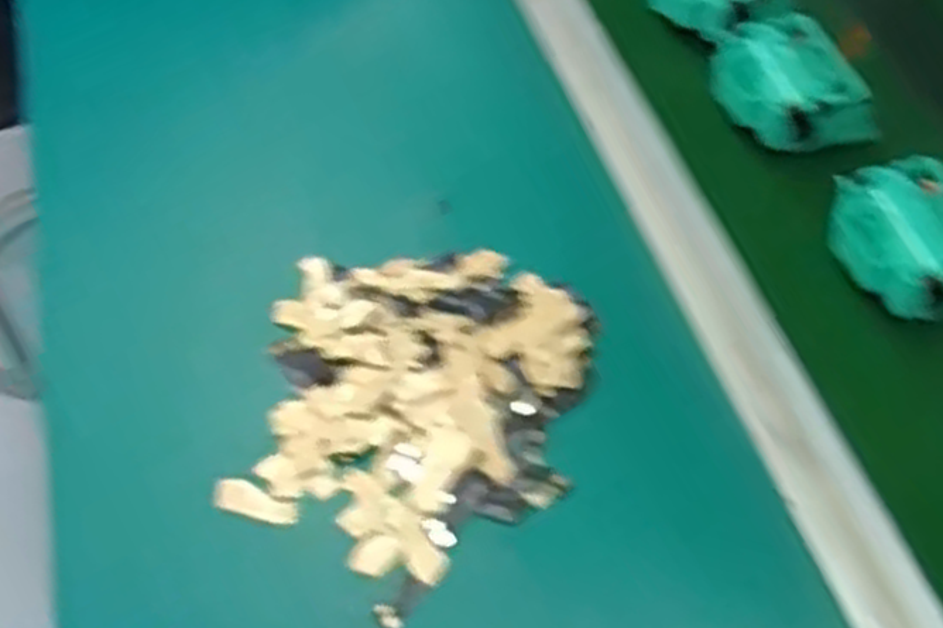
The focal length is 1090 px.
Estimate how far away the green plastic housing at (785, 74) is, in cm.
60.9
